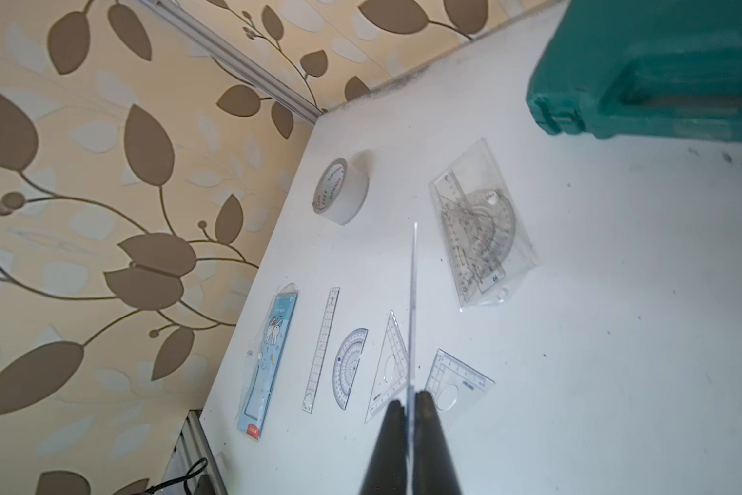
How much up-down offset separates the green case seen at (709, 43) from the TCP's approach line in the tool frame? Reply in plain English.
Roughly 94 millimeters up.
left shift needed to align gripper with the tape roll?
yes
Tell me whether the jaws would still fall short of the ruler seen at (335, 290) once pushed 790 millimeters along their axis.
no
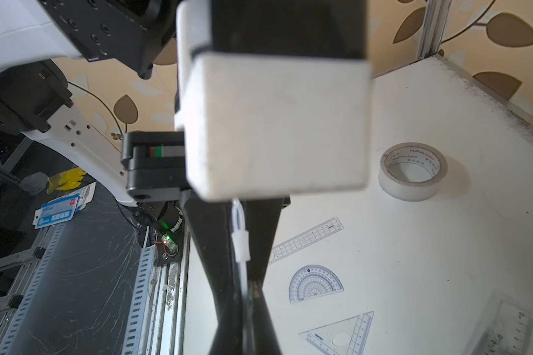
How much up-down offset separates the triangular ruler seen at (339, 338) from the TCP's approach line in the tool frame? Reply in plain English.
Roughly 261 millimeters down.
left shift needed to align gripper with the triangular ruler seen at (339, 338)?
no
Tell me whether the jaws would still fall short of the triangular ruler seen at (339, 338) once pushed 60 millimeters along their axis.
yes
